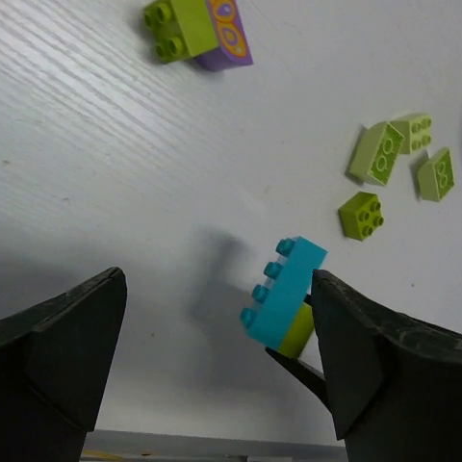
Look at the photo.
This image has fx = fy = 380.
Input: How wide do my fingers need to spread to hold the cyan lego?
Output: about 2.3 cm
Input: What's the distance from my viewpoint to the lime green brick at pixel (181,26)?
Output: about 19.0 cm
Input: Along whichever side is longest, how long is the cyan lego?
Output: about 6.2 cm
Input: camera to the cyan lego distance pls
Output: about 21.1 cm
